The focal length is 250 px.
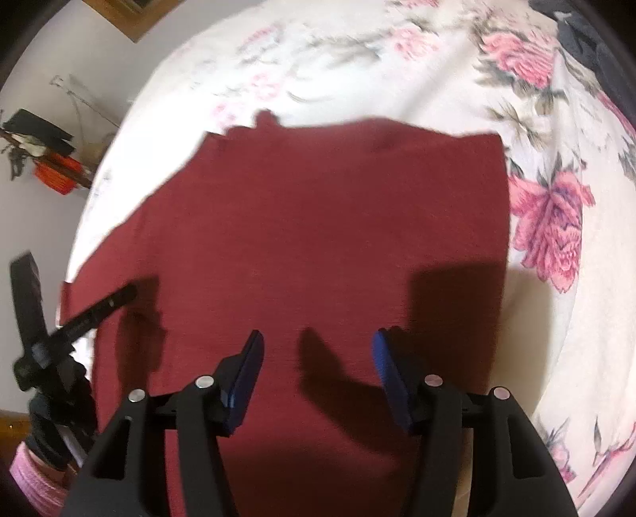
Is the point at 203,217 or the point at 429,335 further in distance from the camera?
the point at 203,217

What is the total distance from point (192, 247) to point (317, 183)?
14.4cm

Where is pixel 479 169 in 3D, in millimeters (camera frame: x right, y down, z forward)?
(115, -73, 136)

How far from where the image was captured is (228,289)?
19.5 cm

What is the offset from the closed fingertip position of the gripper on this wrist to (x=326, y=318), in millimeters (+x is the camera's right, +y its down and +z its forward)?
(3, -6, 26)

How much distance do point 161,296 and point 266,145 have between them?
198mm

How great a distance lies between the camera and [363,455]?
116 millimetres

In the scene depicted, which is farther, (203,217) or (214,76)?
(214,76)

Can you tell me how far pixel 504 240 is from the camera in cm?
11.6

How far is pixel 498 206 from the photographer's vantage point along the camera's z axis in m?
0.123

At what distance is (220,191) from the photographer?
237 mm

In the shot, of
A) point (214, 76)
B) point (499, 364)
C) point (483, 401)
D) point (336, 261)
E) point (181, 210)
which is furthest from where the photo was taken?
point (214, 76)

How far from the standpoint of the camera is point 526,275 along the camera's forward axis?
115mm

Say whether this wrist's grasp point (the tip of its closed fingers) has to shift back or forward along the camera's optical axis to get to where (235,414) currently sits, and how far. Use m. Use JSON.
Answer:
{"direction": "back", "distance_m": 0.059}

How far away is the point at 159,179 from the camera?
32.5cm

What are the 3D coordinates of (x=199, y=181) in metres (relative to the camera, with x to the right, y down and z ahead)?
(-0.146, -0.109, 0.260)

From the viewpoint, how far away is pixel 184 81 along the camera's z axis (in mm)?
442

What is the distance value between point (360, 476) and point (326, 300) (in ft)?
0.397

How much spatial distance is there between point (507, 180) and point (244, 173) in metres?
0.235

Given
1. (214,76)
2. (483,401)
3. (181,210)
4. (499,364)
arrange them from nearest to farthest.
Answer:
(483,401) → (499,364) → (181,210) → (214,76)

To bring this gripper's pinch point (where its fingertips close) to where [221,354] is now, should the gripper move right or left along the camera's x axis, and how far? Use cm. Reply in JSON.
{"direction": "left", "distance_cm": 8.0}

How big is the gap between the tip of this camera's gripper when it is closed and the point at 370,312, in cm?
3.5

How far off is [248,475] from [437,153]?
28.7 centimetres

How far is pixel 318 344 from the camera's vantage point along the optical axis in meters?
0.152

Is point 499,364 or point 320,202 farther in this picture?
point 320,202

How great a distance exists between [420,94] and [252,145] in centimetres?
18.6

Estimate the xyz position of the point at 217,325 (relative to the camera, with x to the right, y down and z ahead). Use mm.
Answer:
(-85, 45, 188)
